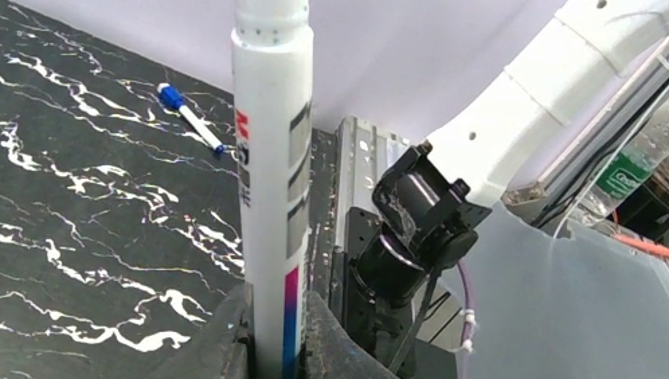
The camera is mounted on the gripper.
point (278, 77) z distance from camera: 8 centimeters.
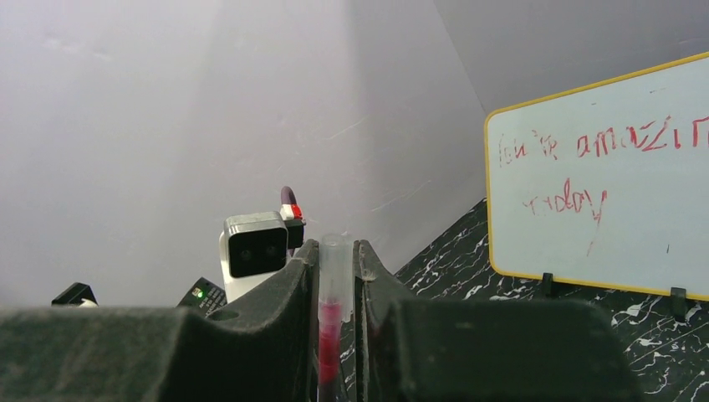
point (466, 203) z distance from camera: 88 centimeters.
